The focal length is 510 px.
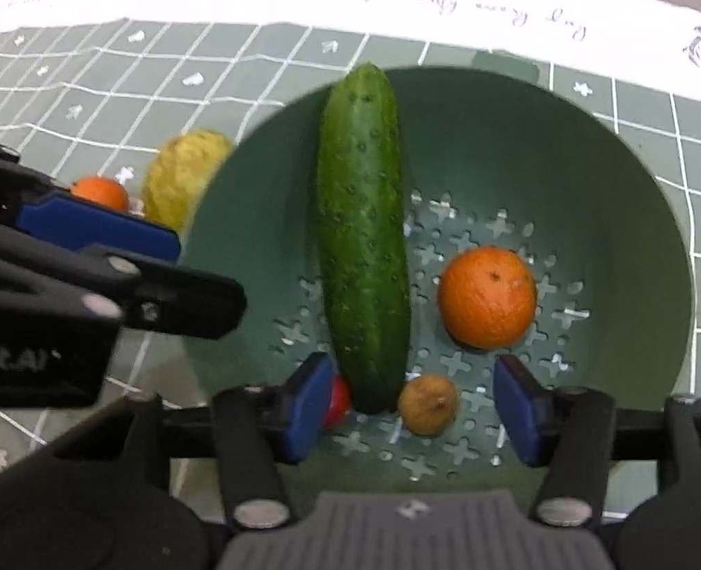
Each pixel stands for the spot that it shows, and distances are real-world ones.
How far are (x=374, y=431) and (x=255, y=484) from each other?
0.546ft

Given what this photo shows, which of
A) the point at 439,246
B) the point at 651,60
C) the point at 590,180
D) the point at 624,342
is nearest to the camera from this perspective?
the point at 624,342

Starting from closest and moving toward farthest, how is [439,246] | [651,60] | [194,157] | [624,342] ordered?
[624,342] < [194,157] < [439,246] < [651,60]

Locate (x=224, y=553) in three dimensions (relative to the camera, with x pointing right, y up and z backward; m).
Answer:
(-0.016, -0.032, -0.054)

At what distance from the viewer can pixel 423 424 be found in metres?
0.214

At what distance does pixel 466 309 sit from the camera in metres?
0.219

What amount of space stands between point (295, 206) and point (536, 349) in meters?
0.136

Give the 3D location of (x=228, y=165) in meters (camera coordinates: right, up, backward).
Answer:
(-0.052, 0.049, -0.210)

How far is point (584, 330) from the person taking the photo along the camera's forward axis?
8.93 inches

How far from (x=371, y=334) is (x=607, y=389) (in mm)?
99

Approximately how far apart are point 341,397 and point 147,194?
0.139 metres

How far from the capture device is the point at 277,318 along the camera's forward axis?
0.828 ft

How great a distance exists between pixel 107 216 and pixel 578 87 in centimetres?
31.2

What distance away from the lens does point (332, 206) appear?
209mm

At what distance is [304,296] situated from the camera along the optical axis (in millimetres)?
264

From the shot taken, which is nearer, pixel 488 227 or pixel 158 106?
pixel 488 227

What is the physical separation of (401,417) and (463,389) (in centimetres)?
3.6

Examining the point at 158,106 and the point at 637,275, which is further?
the point at 158,106

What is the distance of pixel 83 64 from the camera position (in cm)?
39.0

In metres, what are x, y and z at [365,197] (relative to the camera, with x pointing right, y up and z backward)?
(0.006, 0.035, -0.205)

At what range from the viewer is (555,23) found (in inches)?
13.97

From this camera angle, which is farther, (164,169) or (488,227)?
(488,227)

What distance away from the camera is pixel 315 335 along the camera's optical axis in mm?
255
